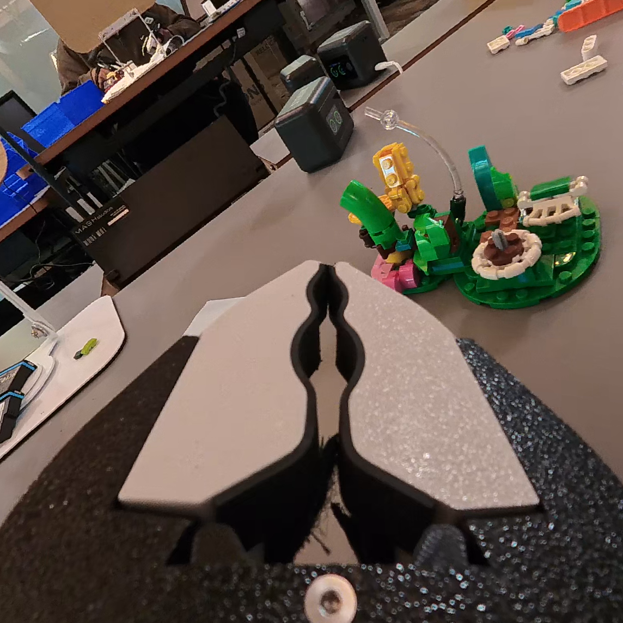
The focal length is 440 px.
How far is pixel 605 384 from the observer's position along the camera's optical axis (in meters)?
0.15

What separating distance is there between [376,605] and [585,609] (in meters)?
0.03

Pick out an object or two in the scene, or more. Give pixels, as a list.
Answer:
- partly built lego model (487, 234)

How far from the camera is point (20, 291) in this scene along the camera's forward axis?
1870mm

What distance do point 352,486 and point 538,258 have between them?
143 mm

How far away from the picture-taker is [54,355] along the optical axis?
0.45m

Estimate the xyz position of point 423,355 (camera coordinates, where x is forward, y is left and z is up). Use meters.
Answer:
(0.090, -0.024, -0.009)

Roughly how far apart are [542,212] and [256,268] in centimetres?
21.7

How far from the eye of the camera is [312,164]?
1.383ft

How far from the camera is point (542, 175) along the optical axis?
0.24 m

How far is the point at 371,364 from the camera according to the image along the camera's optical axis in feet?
0.29

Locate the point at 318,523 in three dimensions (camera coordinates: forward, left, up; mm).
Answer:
(169, -4, -80)

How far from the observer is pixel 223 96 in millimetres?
1586

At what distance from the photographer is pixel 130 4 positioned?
140.2cm

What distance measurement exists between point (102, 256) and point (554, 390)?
0.57 metres
